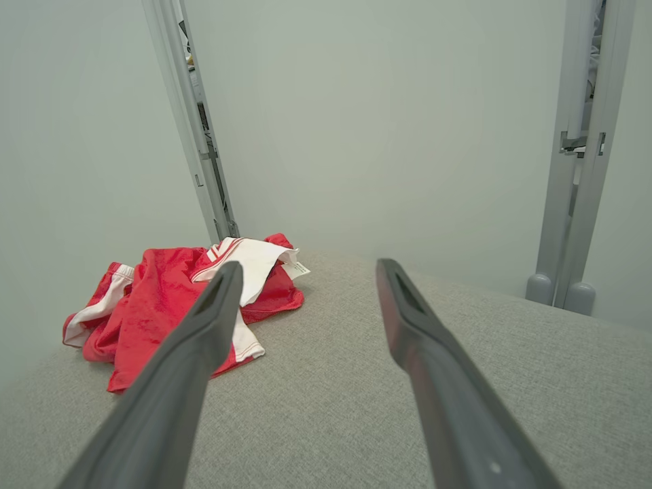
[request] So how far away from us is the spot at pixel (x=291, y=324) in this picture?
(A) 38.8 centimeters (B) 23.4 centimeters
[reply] A
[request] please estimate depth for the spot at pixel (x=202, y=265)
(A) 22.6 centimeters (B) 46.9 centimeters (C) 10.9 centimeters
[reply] B
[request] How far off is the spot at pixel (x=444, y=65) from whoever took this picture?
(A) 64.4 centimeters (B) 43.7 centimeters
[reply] A
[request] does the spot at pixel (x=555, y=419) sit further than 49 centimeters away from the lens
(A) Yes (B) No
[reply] B
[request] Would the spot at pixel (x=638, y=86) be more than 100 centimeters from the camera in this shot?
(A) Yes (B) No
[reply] B
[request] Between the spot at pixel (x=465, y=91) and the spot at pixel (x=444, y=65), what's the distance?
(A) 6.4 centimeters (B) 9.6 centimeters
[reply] A
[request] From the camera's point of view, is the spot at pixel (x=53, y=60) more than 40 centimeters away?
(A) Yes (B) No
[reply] A
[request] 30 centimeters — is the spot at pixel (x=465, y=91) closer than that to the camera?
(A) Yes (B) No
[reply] B
